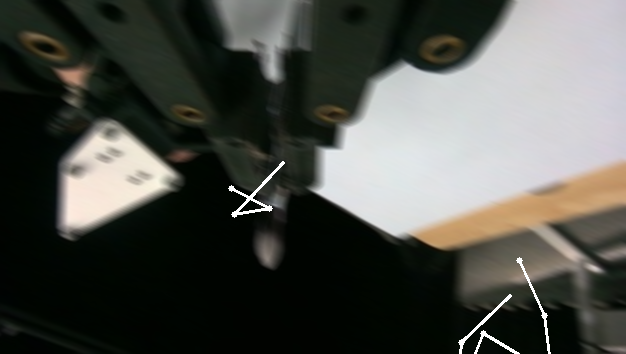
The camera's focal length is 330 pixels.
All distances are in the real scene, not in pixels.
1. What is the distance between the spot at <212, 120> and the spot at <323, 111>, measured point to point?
2.6 centimeters
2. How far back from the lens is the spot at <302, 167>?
9.5 centimeters
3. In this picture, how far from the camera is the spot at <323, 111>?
7.2 centimeters
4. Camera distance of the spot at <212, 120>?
7.6 centimeters
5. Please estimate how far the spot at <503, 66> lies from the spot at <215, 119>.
29.5 centimeters
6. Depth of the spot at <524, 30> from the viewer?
25.6 centimeters
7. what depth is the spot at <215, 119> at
7.5 centimeters
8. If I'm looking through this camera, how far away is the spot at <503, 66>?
28.4 centimeters
